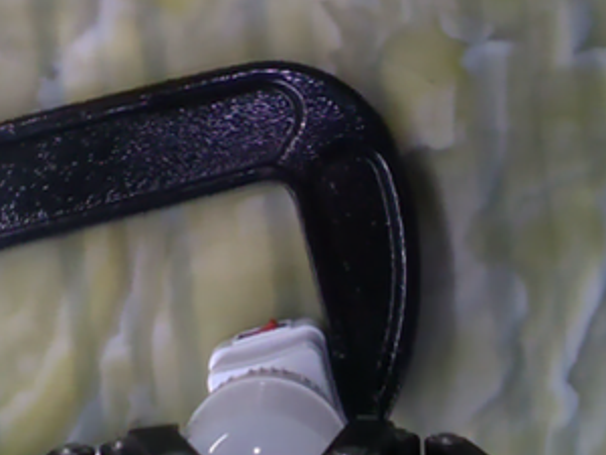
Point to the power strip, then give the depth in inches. not found
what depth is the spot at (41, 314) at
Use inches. 13.5 in
